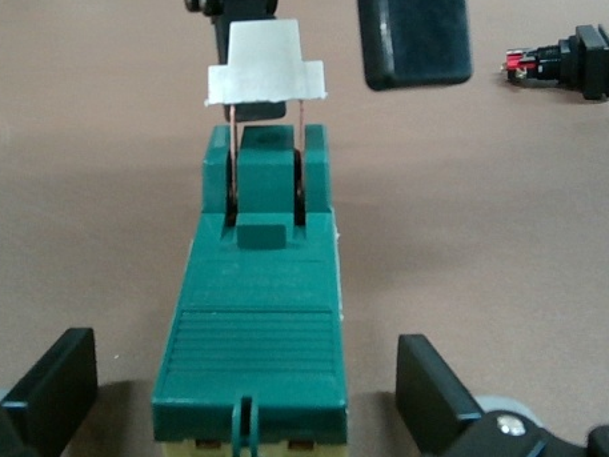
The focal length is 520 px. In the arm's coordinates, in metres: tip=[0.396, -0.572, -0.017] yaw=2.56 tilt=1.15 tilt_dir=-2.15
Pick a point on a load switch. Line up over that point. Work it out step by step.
Load switch: pixel (252, 332)
Where the gripper would land: (250, 359)
Gap right in the picture ≈ 0.003 m
Gap up in the picture ≈ -0.023 m (measured parallel to the ground, though from here the point appears above the landing spot)
Picture right, in the arm's axes = (cos(yaw), sin(yaw)) = (cos(2.56), sin(2.56)) = (-0.836, 0.549)
Picture up, in the arm's axes = (-sin(yaw), cos(yaw)) = (-0.549, -0.836)
Move = gap right × picture right + gap up × picture up = 0.003 × (-0.836, 0.549) + (-0.023) × (-0.549, -0.836) = (0.010, 0.021) m
Goal = tip + move = (0.396, -0.572) + (0.010, 0.021) = (0.406, -0.551) m
Distance to move = √(0.010² + 0.021²) = 0.023 m
Lined up to begin with (within 0.02 m)? 0.023 ≥ 0.02, so no
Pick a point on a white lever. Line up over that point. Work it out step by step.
White lever: pixel (265, 75)
Where the gripper would land: (250, 359)
Gap right in the picture ≈ 0.006 m
Gap up in the picture ≈ 0.056 m
Picture right, in the arm's axes = (cos(yaw), sin(yaw)) = (cos(2.56), sin(2.56)) = (-0.836, 0.549)
Picture up, in the arm's axes = (-sin(yaw), cos(yaw)) = (-0.549, -0.836)
Move = gap right × picture right + gap up × picture up = 0.006 × (-0.836, 0.549) + 0.056 × (-0.549, -0.836) = (-0.036, -0.044) m
Goal = tip + move = (0.396, -0.572) + (-0.036, -0.044) = (0.360, -0.616) m
Distance to move = √((-0.036)² + (-0.044)²) = 0.057 m
Lined up to begin with (within 0.02 m)? 0.057 ≥ 0.02, so no
